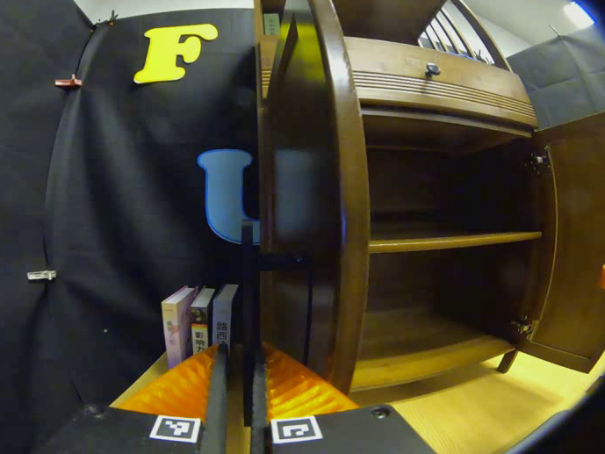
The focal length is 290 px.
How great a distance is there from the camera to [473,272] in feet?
2.24

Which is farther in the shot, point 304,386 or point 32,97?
point 32,97

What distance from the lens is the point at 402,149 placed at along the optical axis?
2.452 feet

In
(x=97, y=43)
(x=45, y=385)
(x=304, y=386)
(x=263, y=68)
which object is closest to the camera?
(x=304, y=386)

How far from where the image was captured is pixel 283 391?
87 millimetres

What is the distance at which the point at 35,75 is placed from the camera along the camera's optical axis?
43.1cm

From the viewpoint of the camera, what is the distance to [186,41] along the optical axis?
0.74 meters

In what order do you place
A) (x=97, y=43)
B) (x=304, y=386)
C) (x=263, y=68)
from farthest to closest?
1. (x=97, y=43)
2. (x=263, y=68)
3. (x=304, y=386)

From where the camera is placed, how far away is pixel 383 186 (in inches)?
29.87

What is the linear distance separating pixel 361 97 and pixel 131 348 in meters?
1.01

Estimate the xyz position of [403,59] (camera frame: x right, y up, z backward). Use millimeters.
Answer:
(198, 321, -390)

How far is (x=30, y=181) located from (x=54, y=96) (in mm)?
354

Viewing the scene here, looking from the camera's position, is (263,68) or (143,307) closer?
(263,68)

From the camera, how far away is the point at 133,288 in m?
0.73

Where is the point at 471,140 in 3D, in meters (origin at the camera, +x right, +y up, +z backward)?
(0.407, 0.214, -0.543)

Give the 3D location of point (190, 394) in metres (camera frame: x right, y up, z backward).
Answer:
(-0.036, -0.070, -0.079)

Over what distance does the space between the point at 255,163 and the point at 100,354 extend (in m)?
0.91

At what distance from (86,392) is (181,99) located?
1.23 meters

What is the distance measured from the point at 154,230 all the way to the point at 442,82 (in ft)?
2.75

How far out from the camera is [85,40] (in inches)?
24.53

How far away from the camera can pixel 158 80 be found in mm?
725

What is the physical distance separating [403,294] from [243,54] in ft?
3.49

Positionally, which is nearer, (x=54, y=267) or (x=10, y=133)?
(x=10, y=133)
